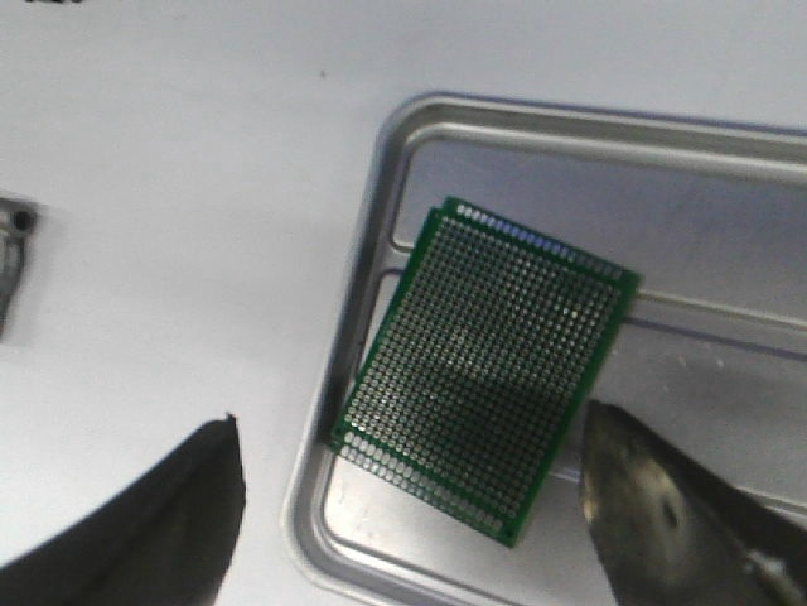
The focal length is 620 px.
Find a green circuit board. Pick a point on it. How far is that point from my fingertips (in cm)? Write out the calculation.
Where the fingertips would meet: at (415, 459), depth ≈ 11.7 cm
Green circuit board: at (486, 360), depth ≈ 18.2 cm
Ahead = object depth - fingertip depth = 18.2 - 11.7 = 6.5 cm
Right of the fingertips ≈ 2.2 cm
Down from the fingertips ≈ -1.1 cm
Total distance = √(ahead² + right² + down²) = √(6.5² + 2.2² + (-1.1)²) = 6.9 cm
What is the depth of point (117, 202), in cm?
23.0
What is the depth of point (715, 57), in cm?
18.4
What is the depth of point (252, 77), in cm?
22.5
